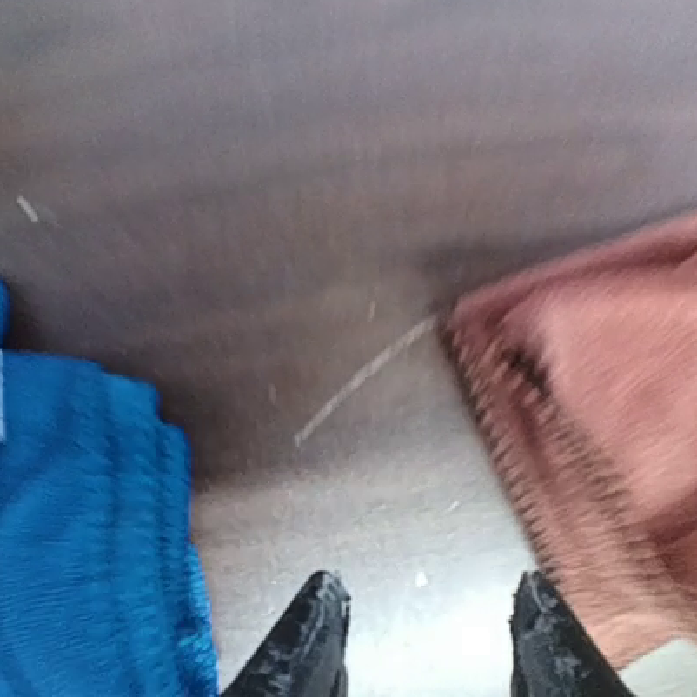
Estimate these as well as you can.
<question>To get rid of the part of the blue towel at (26,565) with a single half-width crop, which side should I cut away, left or right?</question>
<answer>Left</answer>
<question>In normalised coordinates running from -1 at the right edge to +1 at the left edge, is the blue towel at (26,565)'s horizontal coordinate negative or positive?</question>
<answer>Positive</answer>
